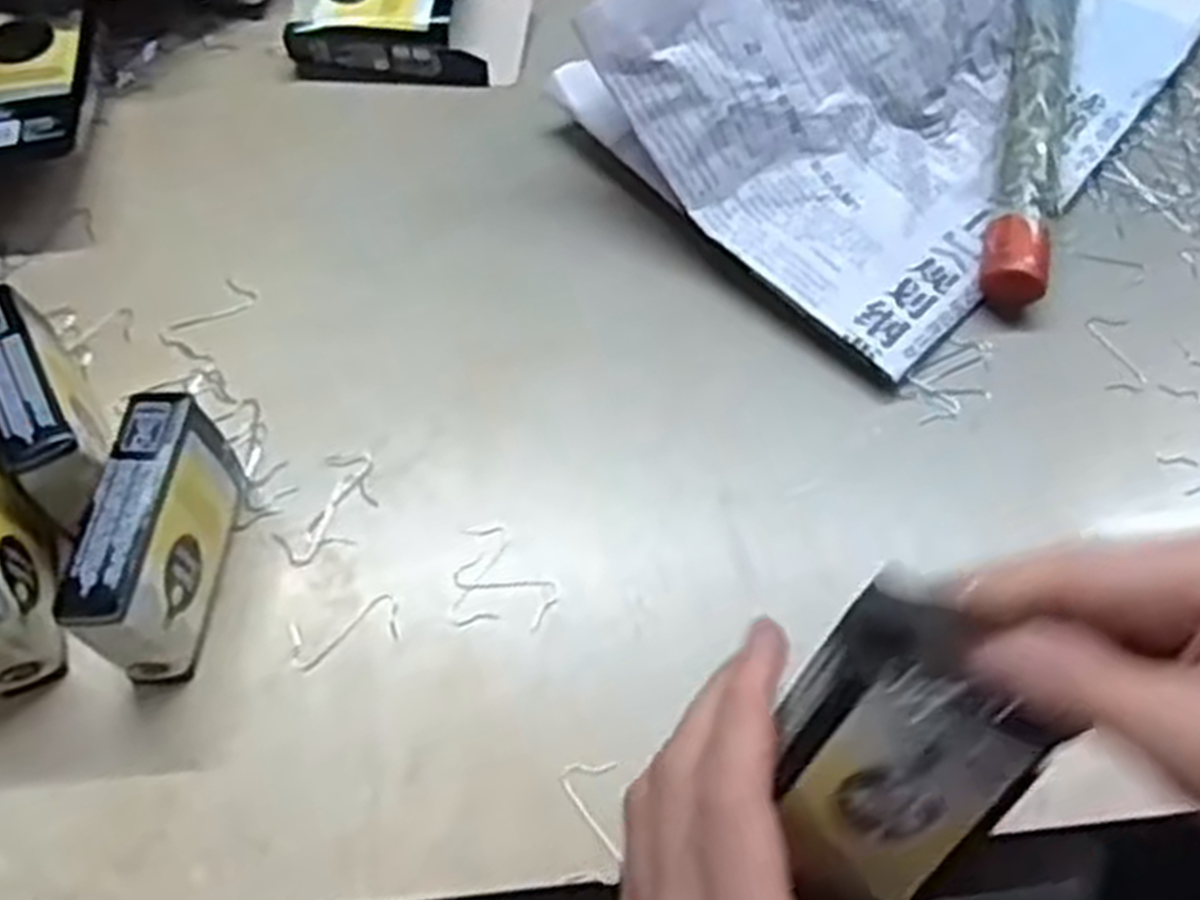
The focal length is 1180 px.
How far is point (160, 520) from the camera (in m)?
0.353
